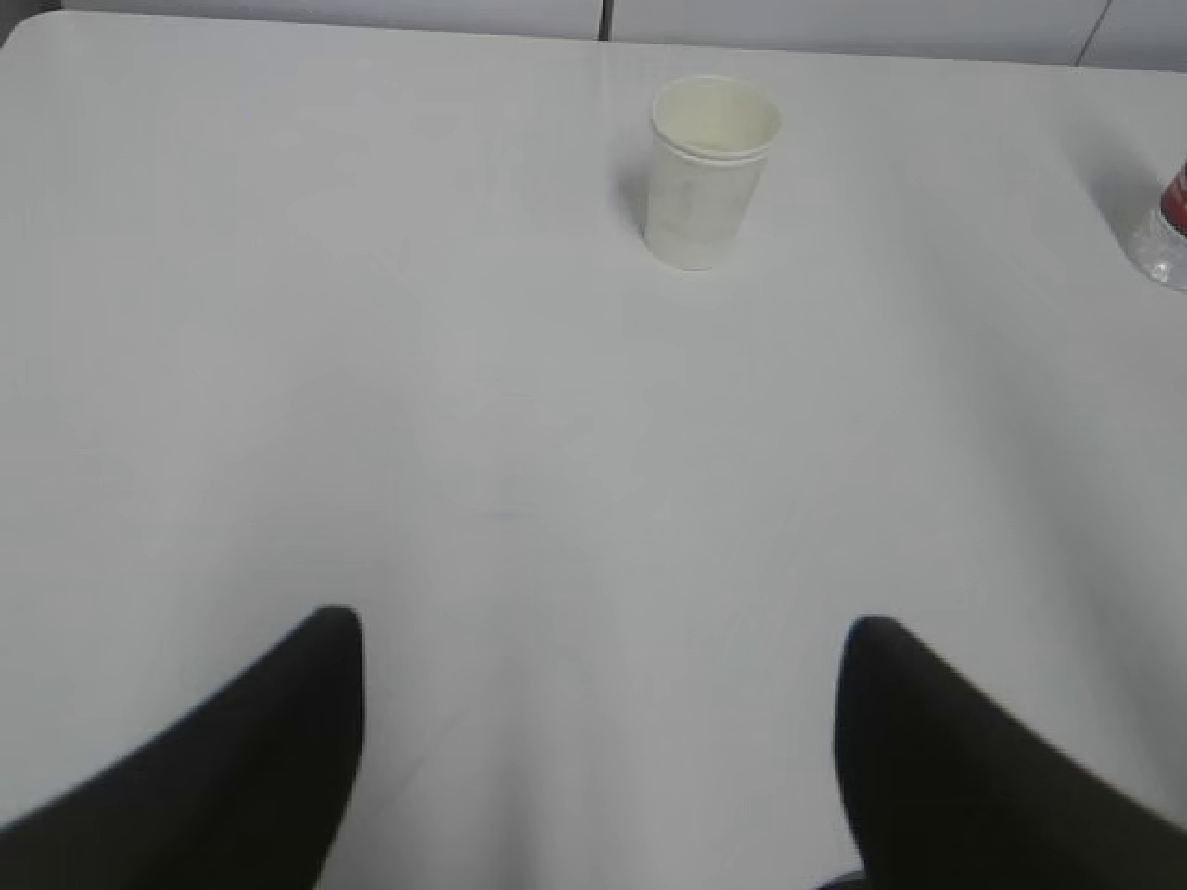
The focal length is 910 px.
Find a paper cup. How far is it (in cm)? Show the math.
Location: (714, 128)
Opposite edges: (659, 256), (731, 79)
Span in the image = sqrt((731 - 659)^2 + (256 - 79)^2) = 191 px
Actual span ≈ 10.2 cm
Depth = focal length * actual span / span in the image = 910 * 10.2 / 191 = 48.6 cm
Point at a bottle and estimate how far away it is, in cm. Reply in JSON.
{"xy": [1160, 240], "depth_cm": 53.3}
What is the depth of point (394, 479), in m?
0.405
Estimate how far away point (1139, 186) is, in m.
0.614
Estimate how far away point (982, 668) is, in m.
0.373
